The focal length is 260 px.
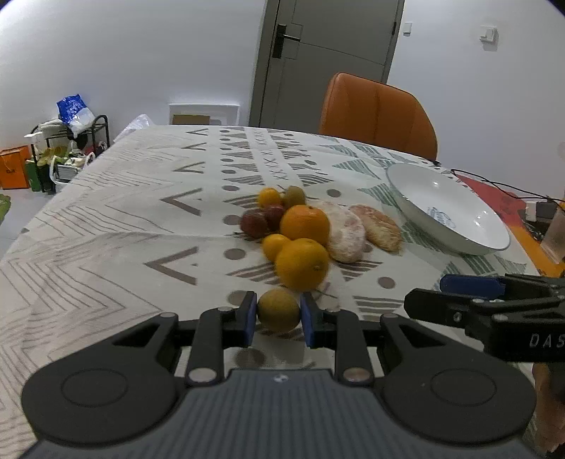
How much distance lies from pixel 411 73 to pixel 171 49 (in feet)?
4.796

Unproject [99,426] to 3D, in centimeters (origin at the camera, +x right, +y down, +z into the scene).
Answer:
(-3.8, 4.0, 3.4)

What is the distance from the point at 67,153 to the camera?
4.044 feet

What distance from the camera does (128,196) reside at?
0.801 feet

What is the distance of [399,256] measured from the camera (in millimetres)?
243

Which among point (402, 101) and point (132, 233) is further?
point (402, 101)

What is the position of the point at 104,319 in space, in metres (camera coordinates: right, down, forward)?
(-0.114, 0.054, 0.136)

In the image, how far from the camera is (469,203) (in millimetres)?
343

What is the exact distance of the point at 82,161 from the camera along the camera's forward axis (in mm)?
1167

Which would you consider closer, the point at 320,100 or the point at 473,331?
the point at 473,331

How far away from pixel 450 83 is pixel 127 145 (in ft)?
4.542

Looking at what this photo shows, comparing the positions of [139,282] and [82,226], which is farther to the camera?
[82,226]

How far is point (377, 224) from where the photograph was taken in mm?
259

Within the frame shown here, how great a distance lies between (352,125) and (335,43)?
1065mm

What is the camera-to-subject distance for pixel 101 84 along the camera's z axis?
1.213m

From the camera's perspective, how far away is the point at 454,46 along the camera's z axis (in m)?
0.828

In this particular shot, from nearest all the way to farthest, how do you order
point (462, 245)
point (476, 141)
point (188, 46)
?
point (462, 245) < point (476, 141) < point (188, 46)

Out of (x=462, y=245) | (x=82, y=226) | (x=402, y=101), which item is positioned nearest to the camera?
(x=82, y=226)

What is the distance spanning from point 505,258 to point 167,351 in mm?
424

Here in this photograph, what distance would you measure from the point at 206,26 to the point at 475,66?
1465 mm

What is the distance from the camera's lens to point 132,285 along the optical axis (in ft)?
0.542

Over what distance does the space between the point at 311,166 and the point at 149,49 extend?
1.559 meters

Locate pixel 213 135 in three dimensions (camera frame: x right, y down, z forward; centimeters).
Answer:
(-11.9, -17.8, 43.2)
